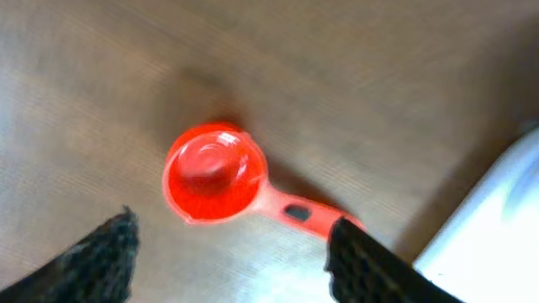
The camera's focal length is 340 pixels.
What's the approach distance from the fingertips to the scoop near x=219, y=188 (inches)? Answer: Close to 4.2 inches.
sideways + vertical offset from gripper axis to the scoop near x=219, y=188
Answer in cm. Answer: The gripper should go 1.2 centimeters left and 6.8 centimeters down.
